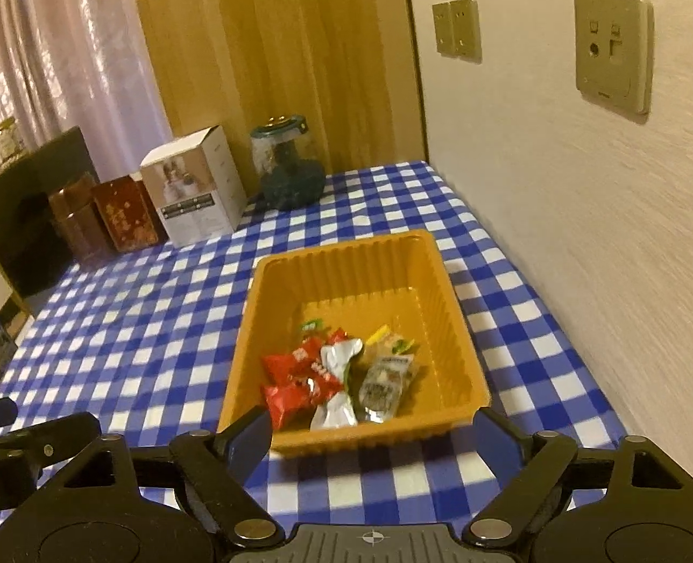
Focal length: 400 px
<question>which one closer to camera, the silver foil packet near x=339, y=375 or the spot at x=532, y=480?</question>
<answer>the spot at x=532, y=480</answer>
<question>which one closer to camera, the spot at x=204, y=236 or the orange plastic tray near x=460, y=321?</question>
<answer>the orange plastic tray near x=460, y=321</answer>
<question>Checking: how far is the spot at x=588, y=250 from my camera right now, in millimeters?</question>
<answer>~319 mm</answer>
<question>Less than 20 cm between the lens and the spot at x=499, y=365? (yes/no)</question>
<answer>no</answer>
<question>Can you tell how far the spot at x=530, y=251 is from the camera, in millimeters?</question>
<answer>~450 mm</answer>
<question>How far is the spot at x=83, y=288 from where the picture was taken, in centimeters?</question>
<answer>~69.7 cm</answer>
